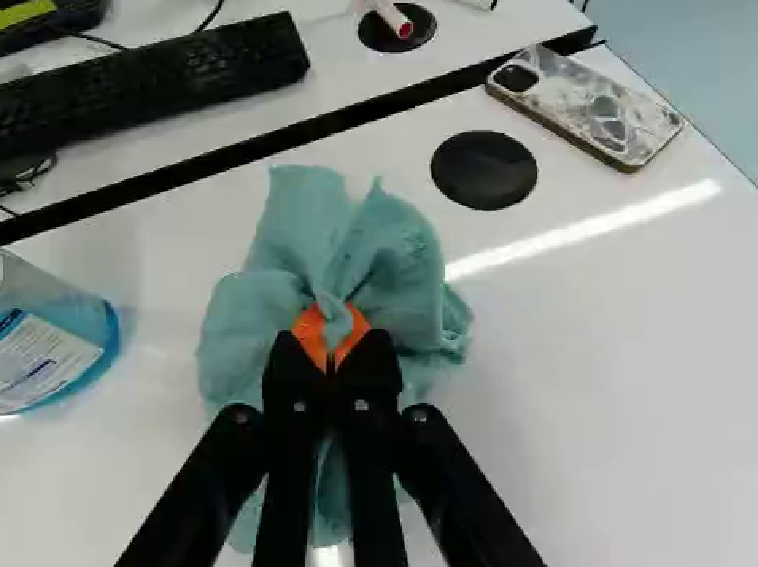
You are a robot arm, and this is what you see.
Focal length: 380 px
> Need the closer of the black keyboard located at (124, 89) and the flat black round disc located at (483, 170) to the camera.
The flat black round disc is nearer.
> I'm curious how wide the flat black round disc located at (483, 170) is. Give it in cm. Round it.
My estimate is 9 centimeters.
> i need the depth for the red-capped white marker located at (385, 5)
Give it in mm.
Depth: 430 millimeters.
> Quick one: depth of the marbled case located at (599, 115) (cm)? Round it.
Looks like 34 centimeters.
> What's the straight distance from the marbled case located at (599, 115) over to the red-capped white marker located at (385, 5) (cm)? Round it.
I get 26 centimeters.
